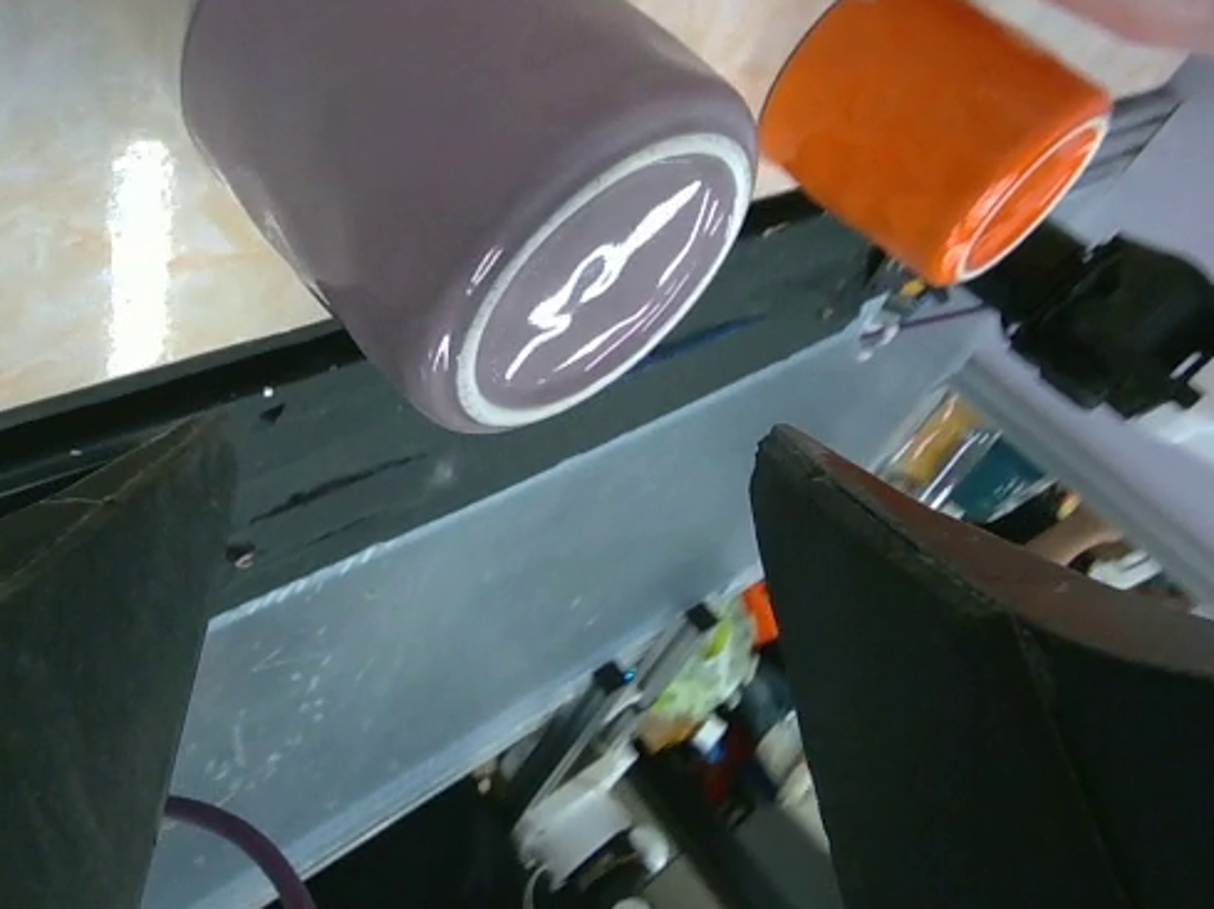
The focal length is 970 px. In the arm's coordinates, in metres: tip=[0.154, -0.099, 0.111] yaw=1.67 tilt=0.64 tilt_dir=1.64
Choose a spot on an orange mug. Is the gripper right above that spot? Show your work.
Orange mug: at (922, 120)
Where the gripper would land: (375, 322)
Gap right in the image ≈ 0.216 m
Gap up in the image ≈ -0.077 m (measured parallel to the ground, though from here the point appears above the landing spot)
Image right, in the arm's axes = (cos(yaw), sin(yaw)) = (cos(1.67), sin(1.67)) = (-0.099, 0.995)
Image up, in the arm's axes = (-sin(yaw), cos(yaw)) = (-0.995, -0.099)
Move = gap right × image right + gap up × image up = 0.216 × (-0.099, 0.995) + (-0.077) × (-0.995, -0.099) = (0.055, 0.223) m
New position = tip + move = (0.154, -0.099) + (0.055, 0.223) = (0.209, 0.124) m
Length of the move = √(0.055² + 0.223²) = 0.230 m
Lined up (within 0.02 m)? 0.230 ≥ 0.02, so no
